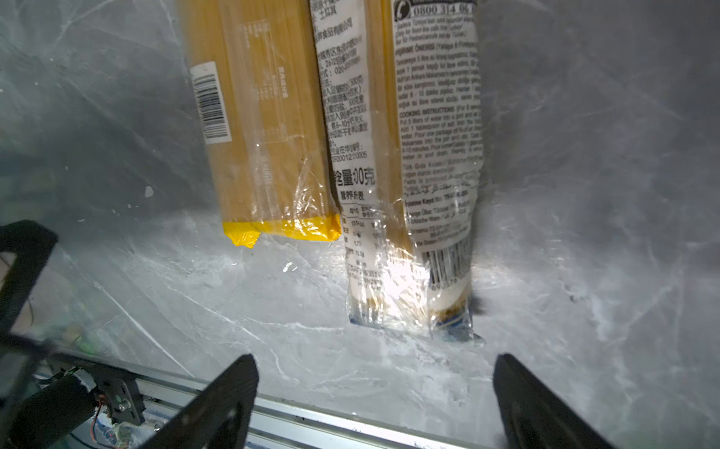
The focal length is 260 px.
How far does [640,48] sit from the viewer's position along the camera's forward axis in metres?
0.099

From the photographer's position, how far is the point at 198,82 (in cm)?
14.5

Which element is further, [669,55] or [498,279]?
[498,279]

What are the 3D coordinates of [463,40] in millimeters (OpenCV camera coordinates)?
(40, -67, 97)

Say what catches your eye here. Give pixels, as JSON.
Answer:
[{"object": "clear bag", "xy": [408, 186]}]

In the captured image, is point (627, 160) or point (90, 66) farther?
point (90, 66)

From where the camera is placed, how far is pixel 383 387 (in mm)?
201

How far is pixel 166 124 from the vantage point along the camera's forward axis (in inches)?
8.32

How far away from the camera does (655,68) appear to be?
3.88 inches

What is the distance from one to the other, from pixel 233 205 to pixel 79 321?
0.384 meters

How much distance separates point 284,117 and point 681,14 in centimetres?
17.1

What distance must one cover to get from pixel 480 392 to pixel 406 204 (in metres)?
0.138

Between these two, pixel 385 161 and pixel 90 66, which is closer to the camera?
pixel 385 161

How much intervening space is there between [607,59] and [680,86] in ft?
0.095

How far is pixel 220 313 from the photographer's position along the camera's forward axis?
0.253 m

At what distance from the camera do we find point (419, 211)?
0.115 meters

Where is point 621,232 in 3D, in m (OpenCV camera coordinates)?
(0.125, 0.004, 0.118)

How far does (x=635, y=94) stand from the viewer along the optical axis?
0.338 feet
